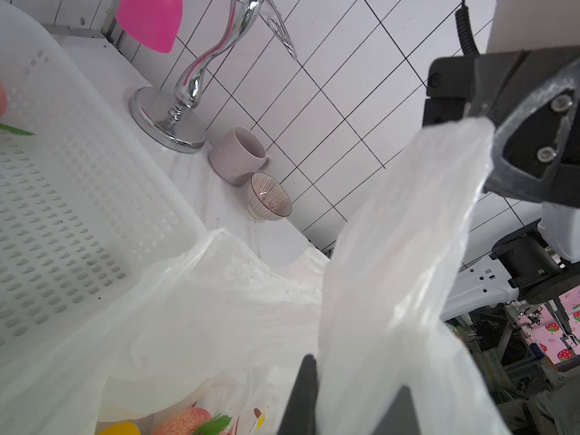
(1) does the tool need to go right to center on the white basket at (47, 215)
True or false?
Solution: False
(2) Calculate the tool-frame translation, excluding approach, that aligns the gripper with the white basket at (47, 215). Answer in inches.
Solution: Move 11.7 in left and 2.1 in down.
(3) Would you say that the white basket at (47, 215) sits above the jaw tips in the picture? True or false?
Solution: True.
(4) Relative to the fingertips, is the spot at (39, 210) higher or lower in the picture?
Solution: In the picture, the spot at (39, 210) appears higher than the fingertips.
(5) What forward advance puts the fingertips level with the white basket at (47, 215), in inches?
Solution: 8.2 in ahead.
